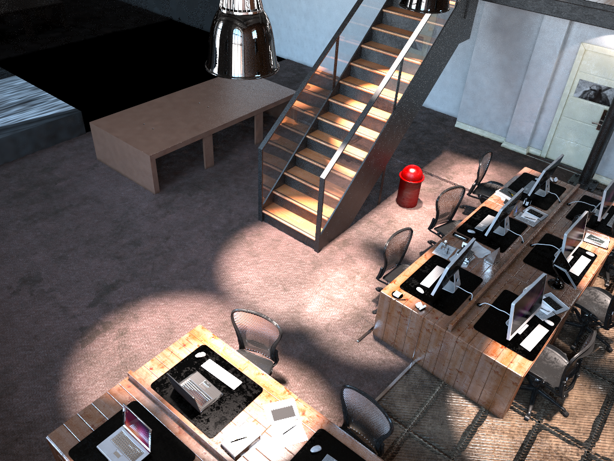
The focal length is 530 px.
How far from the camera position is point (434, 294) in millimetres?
6029

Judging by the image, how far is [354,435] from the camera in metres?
5.03

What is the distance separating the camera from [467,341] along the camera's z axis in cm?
564

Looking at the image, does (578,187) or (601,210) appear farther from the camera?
(578,187)

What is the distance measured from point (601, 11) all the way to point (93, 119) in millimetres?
9238

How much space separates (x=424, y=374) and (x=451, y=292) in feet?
3.33

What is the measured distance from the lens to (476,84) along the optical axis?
10.8 m

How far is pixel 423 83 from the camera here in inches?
325

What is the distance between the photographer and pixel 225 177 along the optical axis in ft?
30.7

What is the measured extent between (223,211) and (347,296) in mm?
2624

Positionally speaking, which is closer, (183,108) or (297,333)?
(297,333)

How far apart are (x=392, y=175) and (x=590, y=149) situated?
3.79 meters

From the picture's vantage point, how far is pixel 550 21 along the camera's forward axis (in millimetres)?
9272

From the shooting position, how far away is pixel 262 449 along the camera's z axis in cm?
456

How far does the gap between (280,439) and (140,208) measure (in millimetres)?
5027

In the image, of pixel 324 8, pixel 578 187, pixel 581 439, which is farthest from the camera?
pixel 324 8

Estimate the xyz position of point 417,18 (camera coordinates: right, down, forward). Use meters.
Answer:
(1.72, -3.29, 8.24)

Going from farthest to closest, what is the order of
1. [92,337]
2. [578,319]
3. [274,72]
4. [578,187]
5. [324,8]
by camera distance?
[324,8], [578,187], [578,319], [92,337], [274,72]

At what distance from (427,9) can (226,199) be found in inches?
199

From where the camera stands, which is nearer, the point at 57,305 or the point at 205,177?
the point at 57,305

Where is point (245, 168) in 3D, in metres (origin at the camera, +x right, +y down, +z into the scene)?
(-1.11, -1.11, 9.60)

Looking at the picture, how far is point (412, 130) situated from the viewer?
1119 cm

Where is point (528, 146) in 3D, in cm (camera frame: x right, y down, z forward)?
(443, -167, 1064)
